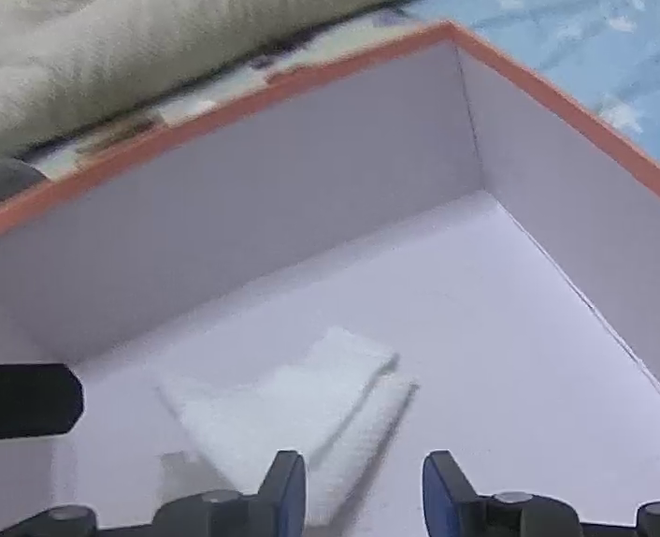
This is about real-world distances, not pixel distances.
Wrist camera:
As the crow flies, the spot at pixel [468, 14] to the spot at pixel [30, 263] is 469 mm.
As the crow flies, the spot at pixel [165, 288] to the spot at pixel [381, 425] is 170 mm.
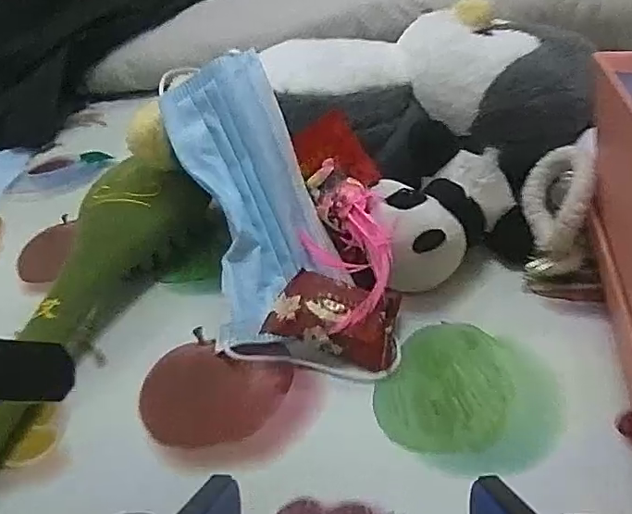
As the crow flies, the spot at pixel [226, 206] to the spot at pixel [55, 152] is 368 mm.
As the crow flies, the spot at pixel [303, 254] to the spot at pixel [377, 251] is 48 mm.
